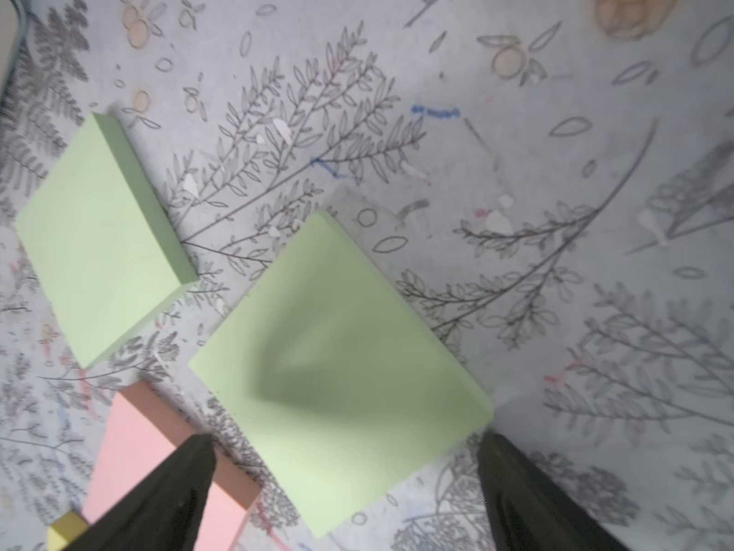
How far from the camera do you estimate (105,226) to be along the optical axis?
0.123 meters

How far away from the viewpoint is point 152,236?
116 millimetres

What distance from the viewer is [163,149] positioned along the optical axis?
4.80 inches

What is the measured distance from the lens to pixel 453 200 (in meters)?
0.095

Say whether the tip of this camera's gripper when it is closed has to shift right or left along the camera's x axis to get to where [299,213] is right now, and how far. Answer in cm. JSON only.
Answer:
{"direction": "left", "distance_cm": 1.8}

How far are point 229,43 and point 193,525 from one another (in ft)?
0.475

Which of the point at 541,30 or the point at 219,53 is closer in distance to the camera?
the point at 541,30

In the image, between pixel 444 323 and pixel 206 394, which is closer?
pixel 444 323

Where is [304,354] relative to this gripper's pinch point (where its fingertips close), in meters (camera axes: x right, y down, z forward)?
(-0.016, -0.025, 0.012)

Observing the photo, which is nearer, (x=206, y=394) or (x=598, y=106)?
(x=598, y=106)

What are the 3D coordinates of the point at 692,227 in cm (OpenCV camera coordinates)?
(8.0, -1.1, 8.2)

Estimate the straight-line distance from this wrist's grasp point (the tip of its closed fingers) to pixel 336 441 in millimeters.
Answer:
14

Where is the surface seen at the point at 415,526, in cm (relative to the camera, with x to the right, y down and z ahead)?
(1.7, 8.3, 11.1)

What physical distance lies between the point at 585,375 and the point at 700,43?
0.079m

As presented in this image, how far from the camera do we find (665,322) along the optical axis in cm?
8.5

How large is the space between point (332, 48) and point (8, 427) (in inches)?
10.94

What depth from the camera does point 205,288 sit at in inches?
4.88

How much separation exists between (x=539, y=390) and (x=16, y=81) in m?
0.260

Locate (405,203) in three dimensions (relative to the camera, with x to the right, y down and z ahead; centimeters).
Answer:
(1.2, -2.1, 9.9)

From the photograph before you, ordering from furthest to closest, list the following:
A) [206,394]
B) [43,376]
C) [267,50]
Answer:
[43,376], [206,394], [267,50]

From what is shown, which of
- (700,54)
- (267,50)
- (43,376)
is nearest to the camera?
(700,54)

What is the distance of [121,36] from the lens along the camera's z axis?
12.1 cm

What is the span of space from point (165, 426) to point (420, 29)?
17.1 cm

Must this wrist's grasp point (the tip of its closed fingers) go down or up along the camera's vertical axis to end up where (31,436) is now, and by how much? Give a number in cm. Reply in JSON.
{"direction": "down", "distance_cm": 4.0}

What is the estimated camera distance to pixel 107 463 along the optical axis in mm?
140

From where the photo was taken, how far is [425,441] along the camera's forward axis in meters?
0.101

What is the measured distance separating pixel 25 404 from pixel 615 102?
0.994 feet
